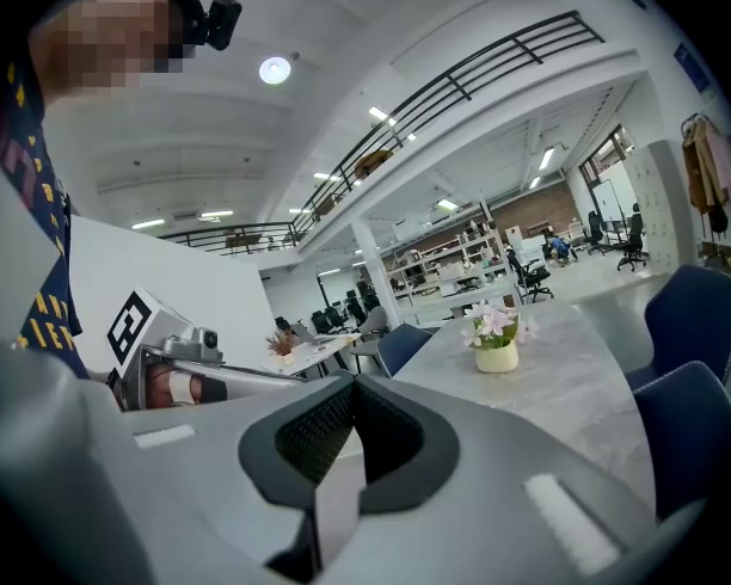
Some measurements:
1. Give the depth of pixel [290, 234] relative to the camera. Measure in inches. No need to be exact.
201 in.
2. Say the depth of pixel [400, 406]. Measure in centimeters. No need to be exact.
7 cm.
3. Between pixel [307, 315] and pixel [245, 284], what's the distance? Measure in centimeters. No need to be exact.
319 cm.
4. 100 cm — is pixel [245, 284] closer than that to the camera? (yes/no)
No.
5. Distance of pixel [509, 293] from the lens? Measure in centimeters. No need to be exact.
235 cm.
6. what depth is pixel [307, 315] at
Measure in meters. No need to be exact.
5.61 m.
